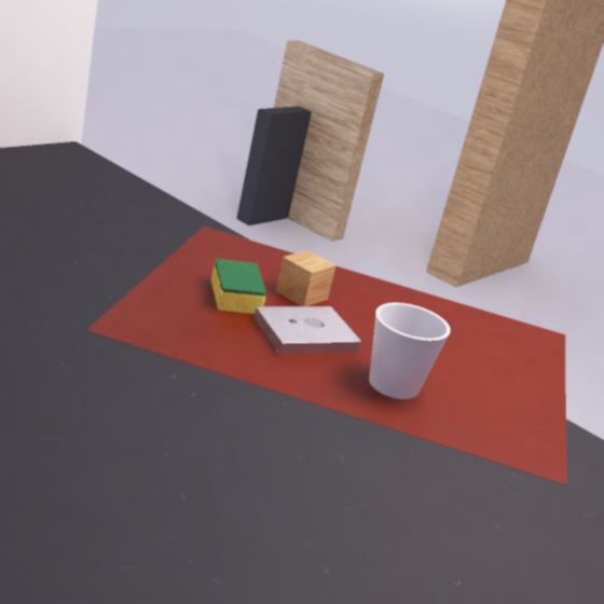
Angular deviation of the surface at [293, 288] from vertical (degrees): 0 deg
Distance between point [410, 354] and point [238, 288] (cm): 25.4 centimeters
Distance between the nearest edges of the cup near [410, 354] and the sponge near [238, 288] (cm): 16.7 centimeters
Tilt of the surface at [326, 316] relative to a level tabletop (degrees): 1 deg
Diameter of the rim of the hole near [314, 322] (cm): 2.8 centimeters
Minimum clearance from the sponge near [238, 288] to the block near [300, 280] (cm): 3.1 centimeters
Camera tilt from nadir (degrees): 65 deg
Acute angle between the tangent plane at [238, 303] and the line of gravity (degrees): 0 deg
